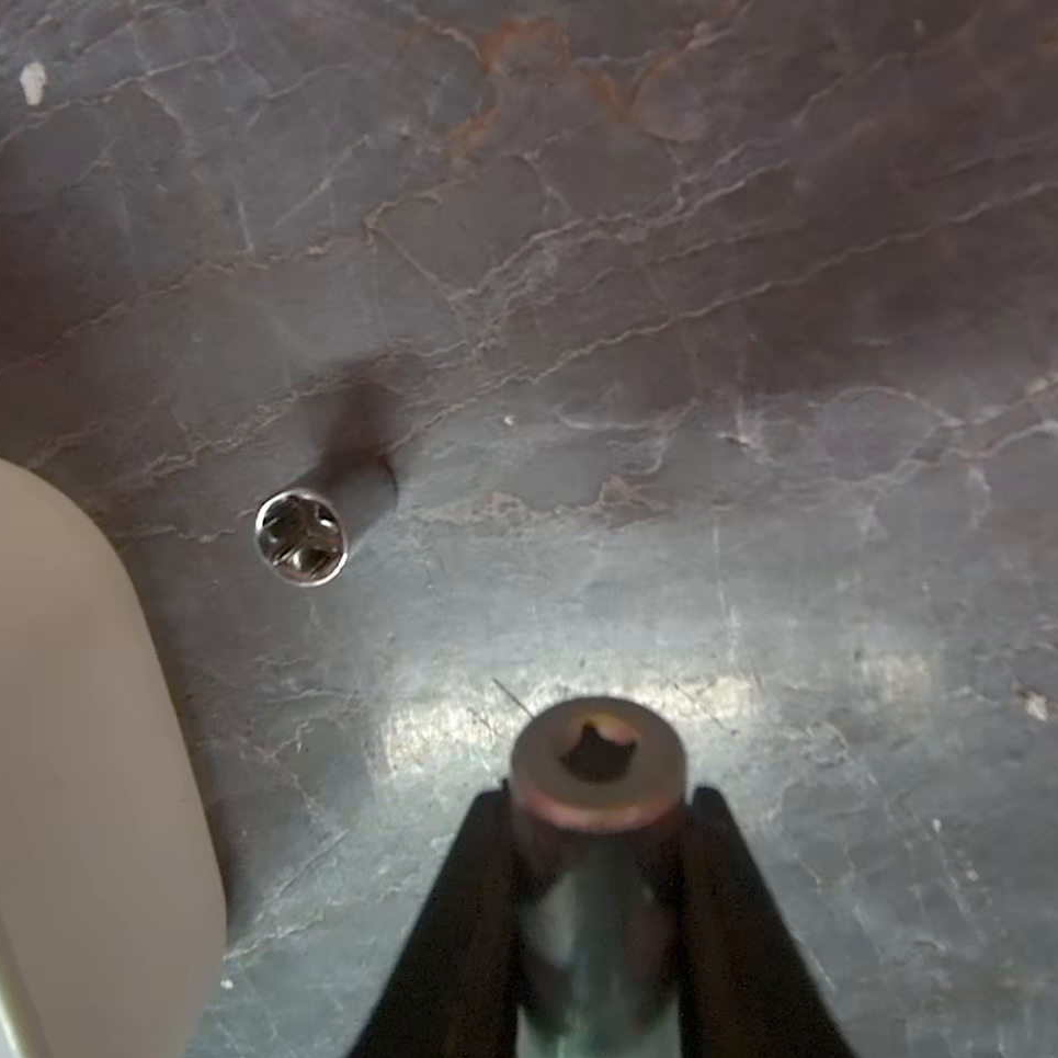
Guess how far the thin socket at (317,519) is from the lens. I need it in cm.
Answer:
13.4
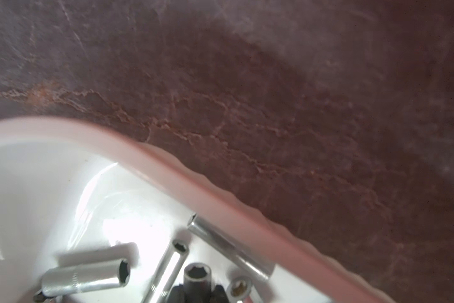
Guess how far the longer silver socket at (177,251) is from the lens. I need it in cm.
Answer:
12.0
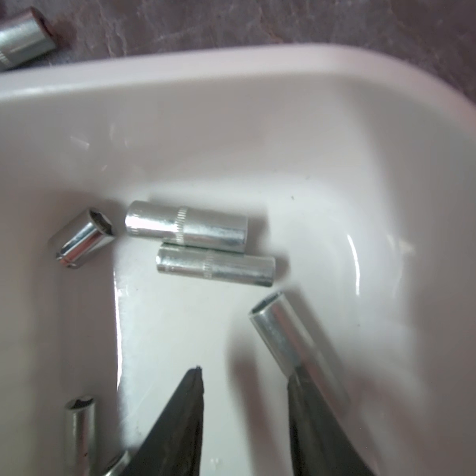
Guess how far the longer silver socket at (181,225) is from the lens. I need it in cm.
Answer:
10.8
